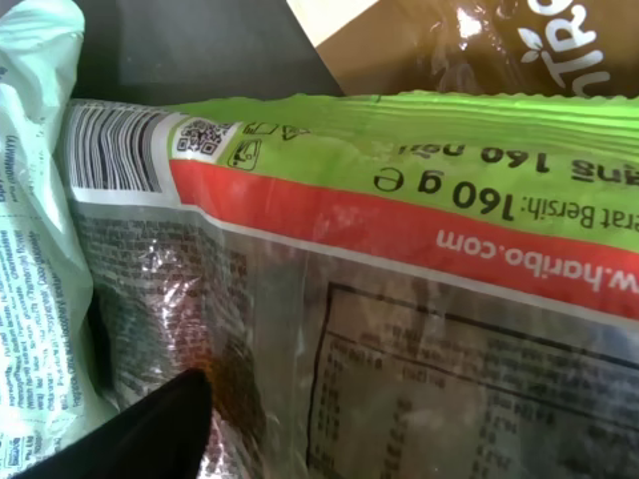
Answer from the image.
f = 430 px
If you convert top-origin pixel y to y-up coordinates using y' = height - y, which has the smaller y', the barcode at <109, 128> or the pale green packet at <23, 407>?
The pale green packet
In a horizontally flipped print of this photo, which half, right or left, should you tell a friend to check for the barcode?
Right
